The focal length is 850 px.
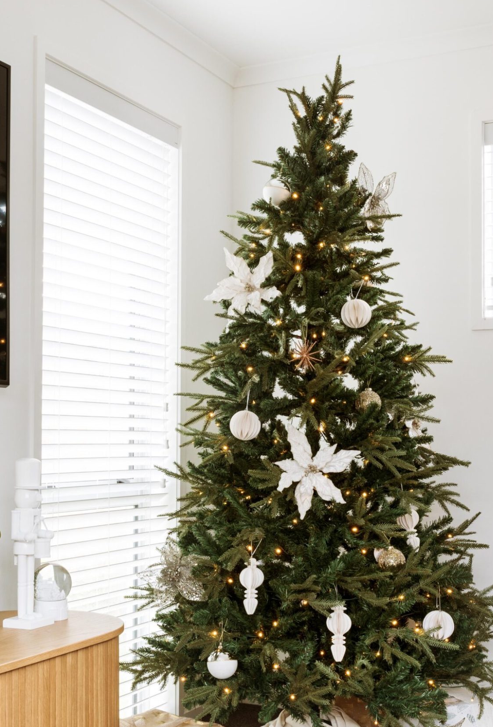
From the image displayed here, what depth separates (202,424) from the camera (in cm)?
365

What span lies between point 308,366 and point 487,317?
3.79 ft

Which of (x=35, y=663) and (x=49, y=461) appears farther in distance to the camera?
(x=49, y=461)

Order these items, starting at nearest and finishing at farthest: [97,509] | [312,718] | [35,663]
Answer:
[35,663], [312,718], [97,509]

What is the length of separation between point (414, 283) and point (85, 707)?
2.25 meters

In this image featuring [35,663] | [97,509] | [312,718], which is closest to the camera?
[35,663]

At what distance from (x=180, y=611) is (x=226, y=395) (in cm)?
71

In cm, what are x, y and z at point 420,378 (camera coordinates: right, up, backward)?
(72, -6, -351)

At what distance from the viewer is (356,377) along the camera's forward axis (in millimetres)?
2568

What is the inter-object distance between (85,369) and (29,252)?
1.51 ft

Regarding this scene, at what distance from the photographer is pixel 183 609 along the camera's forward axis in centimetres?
266

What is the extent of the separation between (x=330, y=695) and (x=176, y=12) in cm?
253

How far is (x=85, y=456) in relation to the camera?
2877 mm

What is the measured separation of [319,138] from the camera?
8.88 ft

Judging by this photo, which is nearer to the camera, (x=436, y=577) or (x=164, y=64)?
(x=436, y=577)

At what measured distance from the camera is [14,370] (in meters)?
2.58

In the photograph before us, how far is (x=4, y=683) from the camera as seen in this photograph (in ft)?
5.55

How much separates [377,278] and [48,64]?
4.17 ft

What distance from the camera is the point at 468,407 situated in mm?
3402

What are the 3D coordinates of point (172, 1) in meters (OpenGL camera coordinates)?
(-0.28, 1.34, -3.25)

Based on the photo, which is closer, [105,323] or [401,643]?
[401,643]

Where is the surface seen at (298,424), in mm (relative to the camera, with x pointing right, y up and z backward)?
(153, -180, -2475)

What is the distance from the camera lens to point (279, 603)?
2.57m
